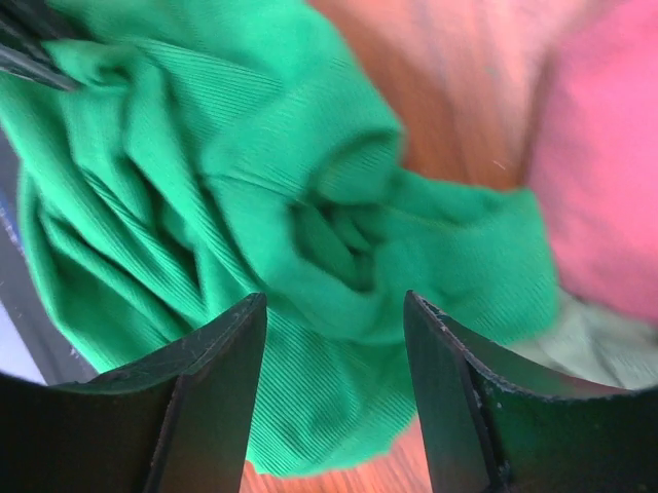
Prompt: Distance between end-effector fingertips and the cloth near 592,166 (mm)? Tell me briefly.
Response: About 98 mm straight-line.

